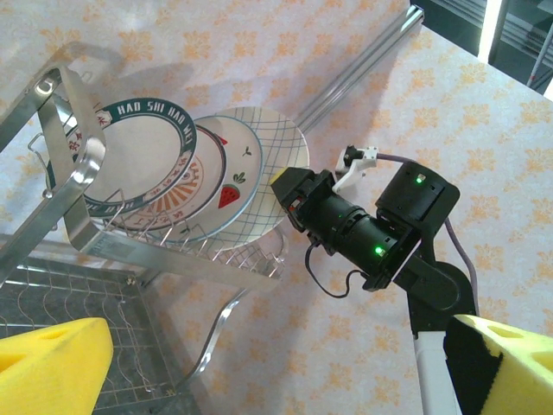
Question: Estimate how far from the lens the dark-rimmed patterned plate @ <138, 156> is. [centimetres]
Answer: 40.4

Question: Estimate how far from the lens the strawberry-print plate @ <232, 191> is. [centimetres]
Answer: 45.0

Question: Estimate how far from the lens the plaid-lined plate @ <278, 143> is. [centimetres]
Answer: 49.8

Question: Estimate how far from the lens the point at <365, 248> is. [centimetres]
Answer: 36.1

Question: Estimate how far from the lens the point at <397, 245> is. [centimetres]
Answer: 35.0

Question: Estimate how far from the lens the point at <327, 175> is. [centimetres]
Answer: 39.4

